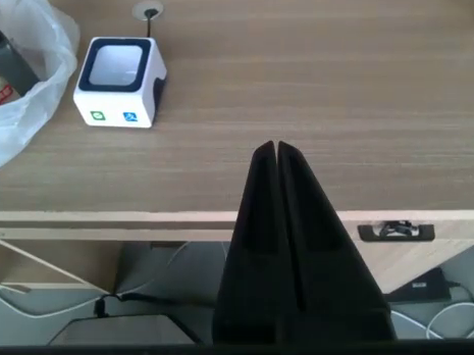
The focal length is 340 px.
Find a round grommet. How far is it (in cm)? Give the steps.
Pixel: (144, 6)
Endpoints: (133, 10), (162, 10)
Size in the image = 162 - 133 = 29 px
True size: about 5.0 cm
Depth = focal length * true size / size in the image = 340 * 5.0 / 29 = 58.6 cm
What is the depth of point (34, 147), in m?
0.415
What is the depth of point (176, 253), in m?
1.018
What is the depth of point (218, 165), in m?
0.399
